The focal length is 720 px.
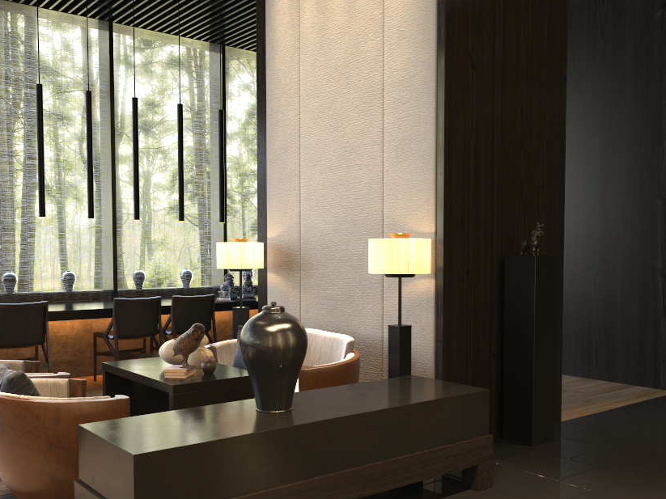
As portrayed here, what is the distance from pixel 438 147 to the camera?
14.6 feet

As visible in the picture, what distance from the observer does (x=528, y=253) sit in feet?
16.1

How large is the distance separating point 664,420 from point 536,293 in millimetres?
1639

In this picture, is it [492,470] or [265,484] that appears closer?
[265,484]

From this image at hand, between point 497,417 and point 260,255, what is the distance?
223cm

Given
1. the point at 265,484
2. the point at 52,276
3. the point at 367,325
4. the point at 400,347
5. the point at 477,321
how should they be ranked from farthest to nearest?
the point at 52,276 > the point at 367,325 > the point at 477,321 > the point at 400,347 > the point at 265,484

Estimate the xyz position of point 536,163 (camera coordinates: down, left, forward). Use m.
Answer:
(-0.59, -1.39, 4.95)

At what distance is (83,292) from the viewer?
27.5 ft

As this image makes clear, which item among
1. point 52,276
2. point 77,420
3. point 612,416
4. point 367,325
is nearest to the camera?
point 77,420

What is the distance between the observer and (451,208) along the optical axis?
4.42 metres

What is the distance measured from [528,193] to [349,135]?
1.30 meters

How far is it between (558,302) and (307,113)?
2.33 m

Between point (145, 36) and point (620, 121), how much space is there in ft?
18.8

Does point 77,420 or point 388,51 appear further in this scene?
point 388,51

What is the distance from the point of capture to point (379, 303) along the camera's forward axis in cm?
487

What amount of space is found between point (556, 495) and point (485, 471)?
367 millimetres

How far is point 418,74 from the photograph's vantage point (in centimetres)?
459

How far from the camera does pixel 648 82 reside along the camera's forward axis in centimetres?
653

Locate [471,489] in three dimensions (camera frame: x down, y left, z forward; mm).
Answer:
(1246, -718, 3642)

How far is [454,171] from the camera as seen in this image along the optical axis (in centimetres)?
444

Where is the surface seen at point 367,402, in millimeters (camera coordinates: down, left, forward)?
(730, -166, 3381)

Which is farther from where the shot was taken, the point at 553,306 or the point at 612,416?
the point at 612,416

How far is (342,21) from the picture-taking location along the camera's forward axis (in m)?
5.19
